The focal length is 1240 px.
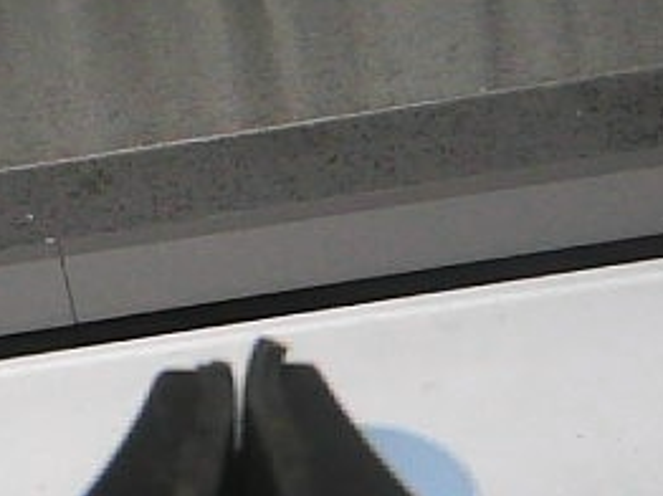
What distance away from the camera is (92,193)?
1.835 feet

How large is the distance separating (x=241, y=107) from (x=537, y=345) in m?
0.174

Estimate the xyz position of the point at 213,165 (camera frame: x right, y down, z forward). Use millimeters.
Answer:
(-53, -37, 558)

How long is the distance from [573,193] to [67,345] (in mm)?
252

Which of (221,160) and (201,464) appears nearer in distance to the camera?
(201,464)

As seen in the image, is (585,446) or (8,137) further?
(8,137)

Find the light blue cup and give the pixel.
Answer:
(431, 482)

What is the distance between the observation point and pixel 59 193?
1.830 feet

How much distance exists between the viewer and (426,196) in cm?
58.4

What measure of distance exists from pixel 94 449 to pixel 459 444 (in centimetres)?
14.7

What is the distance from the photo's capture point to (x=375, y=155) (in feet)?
1.846

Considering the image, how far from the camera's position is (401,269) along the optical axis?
600mm

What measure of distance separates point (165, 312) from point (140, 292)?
0.056ft

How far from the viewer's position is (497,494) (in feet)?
1.485

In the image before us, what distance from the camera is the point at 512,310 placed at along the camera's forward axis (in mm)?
572

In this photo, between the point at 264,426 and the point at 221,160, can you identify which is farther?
the point at 221,160

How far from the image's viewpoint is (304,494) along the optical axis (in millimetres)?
94

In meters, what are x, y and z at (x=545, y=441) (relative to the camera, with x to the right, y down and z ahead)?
(0.079, 0.071, 0.477)
